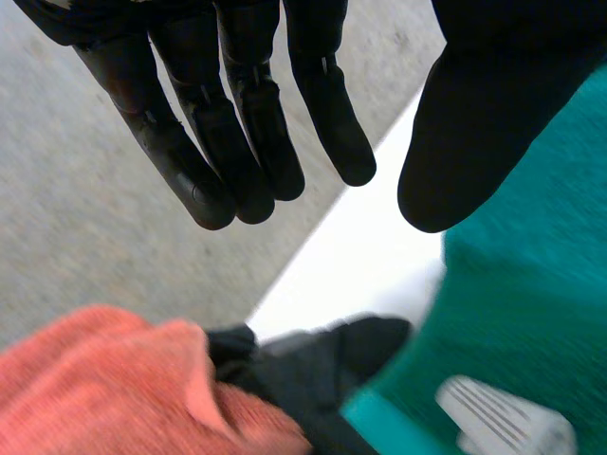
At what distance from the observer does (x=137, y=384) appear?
0.449 ft

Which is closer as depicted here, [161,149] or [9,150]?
[161,149]

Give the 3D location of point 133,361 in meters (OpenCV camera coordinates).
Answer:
(-0.067, 0.052, 0.146)

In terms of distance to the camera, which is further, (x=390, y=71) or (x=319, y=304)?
(x=390, y=71)

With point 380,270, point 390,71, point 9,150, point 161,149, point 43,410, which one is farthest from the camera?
point 390,71

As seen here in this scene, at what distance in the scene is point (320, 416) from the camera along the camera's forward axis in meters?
0.180

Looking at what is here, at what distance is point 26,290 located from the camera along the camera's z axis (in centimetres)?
44.0

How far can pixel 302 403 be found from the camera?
7.50 inches

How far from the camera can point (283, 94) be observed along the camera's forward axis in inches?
20.09

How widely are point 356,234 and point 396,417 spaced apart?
0.283 m

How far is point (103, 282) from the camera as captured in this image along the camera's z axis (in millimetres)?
462

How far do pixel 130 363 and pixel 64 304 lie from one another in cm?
38.2

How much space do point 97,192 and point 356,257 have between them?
0.324 m

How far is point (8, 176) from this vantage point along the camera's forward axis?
16.87 inches

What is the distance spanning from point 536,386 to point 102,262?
46.8cm

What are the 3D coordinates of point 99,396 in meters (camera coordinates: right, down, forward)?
(-0.079, 0.064, 0.142)

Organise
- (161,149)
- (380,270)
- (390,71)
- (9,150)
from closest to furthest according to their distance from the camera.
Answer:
(161,149)
(380,270)
(9,150)
(390,71)

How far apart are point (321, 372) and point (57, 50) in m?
0.478

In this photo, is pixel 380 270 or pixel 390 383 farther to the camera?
pixel 380 270

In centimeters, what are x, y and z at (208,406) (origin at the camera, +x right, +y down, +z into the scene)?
(-3.1, 5.6, 11.9)

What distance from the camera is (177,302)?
48.7 cm

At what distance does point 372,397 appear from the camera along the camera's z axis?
0.571 ft

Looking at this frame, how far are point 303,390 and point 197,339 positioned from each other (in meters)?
0.067
